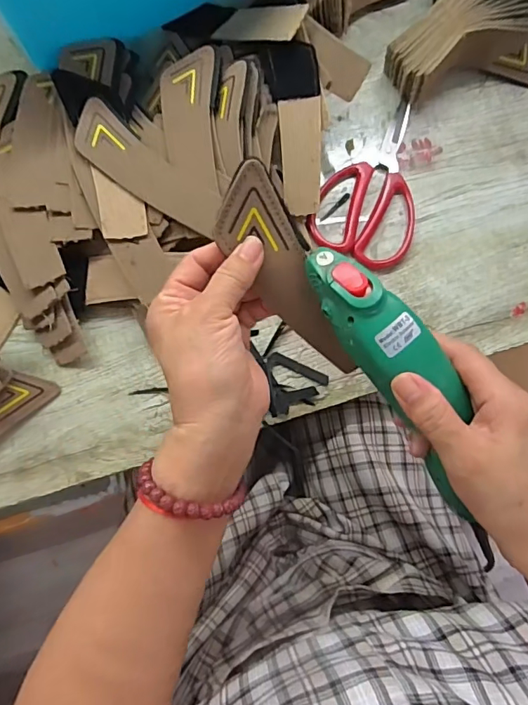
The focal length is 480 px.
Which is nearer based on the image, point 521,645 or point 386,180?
point 521,645

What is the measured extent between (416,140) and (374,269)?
148mm

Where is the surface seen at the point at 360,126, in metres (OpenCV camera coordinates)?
(0.099, -0.228, 0.488)

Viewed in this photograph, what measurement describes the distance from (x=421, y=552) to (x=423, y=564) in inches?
0.40

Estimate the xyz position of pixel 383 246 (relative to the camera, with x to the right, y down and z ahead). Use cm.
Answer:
(11.6, -10.2, 46.0)

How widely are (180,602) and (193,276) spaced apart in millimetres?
187

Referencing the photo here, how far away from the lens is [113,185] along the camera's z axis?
0.406 m

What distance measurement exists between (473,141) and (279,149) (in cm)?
20.9

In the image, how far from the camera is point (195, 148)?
41.1cm

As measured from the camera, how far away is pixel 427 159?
1.600 ft

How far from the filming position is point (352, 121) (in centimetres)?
48.9

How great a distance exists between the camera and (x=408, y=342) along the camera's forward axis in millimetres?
267

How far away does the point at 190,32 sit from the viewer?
49.0cm

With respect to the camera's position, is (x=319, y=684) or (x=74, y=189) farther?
(x=74, y=189)

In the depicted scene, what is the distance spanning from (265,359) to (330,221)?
15.2 centimetres

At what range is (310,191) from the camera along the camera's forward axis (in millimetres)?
437

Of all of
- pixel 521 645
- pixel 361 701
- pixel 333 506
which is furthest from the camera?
pixel 333 506

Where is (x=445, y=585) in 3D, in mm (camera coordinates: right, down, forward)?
(163, 209, 416)

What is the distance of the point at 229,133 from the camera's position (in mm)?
414

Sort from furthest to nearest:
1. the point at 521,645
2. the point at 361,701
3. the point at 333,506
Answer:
the point at 333,506, the point at 521,645, the point at 361,701

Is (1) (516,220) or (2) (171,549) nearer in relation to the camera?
(2) (171,549)

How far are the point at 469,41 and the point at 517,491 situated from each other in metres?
0.439

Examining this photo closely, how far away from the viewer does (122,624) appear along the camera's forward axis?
255 mm
